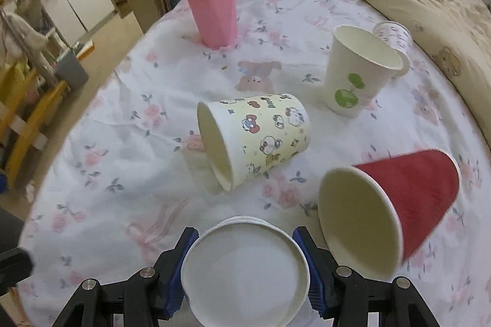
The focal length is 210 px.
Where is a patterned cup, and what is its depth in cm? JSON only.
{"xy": [249, 135], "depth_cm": 12.7}
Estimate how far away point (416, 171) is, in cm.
10.5
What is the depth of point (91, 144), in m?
0.193
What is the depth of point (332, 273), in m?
0.075
